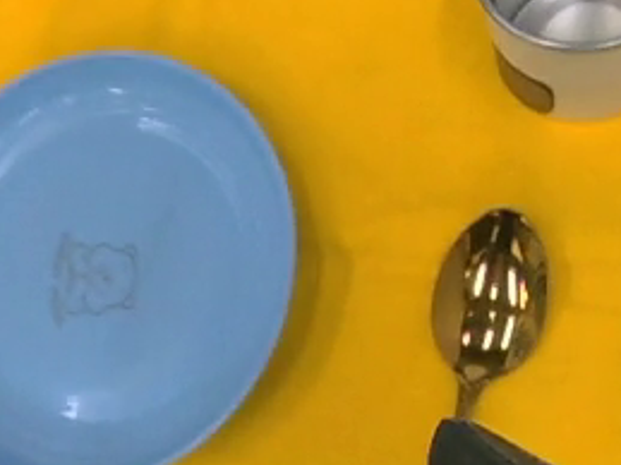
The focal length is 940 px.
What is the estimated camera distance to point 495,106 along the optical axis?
0.407 meters

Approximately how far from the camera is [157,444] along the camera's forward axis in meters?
0.395

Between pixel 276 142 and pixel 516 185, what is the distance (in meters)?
0.104

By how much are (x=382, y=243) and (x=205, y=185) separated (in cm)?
8.3

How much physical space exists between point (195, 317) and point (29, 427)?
9.2 cm

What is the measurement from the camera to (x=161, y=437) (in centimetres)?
39.6

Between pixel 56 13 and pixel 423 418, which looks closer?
pixel 423 418

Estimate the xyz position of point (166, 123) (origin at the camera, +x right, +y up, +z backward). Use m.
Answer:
(-0.067, 0.050, -0.434)

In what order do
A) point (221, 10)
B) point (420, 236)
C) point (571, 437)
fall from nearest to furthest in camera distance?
point (571, 437), point (420, 236), point (221, 10)

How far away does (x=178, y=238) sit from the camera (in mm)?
421

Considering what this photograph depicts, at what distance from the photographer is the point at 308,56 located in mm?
434

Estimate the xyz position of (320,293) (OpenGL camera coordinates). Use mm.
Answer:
(3, -26, -403)

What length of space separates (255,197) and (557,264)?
0.125 metres

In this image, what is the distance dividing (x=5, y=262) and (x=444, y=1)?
0.764ft

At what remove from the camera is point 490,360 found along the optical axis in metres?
0.367

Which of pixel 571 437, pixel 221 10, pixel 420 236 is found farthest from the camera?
pixel 221 10

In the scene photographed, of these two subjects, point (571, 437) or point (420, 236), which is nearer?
point (571, 437)

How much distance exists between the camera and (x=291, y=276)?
0.393 meters

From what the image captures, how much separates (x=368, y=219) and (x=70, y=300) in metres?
0.141

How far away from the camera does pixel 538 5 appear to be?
15.50 inches

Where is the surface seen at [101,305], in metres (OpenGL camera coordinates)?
(-0.096, -0.034, -0.423)

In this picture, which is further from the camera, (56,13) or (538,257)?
(56,13)

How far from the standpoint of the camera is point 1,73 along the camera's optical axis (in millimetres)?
475
